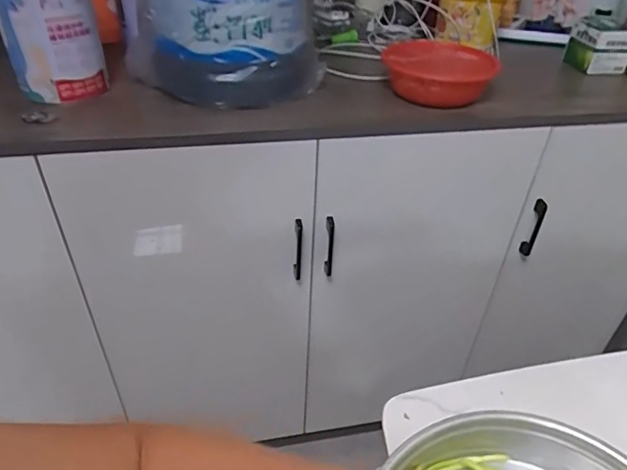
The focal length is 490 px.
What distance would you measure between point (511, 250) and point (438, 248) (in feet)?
0.51

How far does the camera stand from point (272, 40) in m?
0.70

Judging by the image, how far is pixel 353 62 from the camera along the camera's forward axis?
3.276 ft

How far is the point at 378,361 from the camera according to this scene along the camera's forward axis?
101.8 cm

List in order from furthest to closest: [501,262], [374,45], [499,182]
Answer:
[374,45]
[501,262]
[499,182]

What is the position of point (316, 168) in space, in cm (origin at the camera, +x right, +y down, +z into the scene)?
(0.5, -9.8, 72.4)

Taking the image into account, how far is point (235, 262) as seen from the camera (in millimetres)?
882

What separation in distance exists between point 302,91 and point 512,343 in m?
0.69

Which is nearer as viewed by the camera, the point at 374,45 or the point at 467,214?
the point at 467,214

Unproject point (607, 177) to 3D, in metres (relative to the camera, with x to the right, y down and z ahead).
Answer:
(0.523, -0.103, 0.867)

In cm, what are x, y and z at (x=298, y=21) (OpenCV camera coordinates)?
(-2.3, -31.5, 71.8)

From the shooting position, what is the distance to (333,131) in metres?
0.71

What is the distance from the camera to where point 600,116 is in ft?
2.70

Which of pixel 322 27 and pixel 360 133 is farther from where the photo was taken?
pixel 322 27

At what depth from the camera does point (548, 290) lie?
3.246 feet

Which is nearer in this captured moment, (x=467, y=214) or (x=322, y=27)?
(x=467, y=214)

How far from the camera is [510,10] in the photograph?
1038 mm

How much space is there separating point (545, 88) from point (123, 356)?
94.3 centimetres

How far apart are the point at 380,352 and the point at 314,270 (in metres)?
0.27

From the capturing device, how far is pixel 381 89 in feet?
2.69

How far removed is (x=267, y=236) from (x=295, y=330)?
0.22m

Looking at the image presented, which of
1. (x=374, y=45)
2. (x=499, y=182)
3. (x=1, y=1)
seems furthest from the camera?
(x=374, y=45)

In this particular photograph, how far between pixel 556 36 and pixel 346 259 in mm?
682
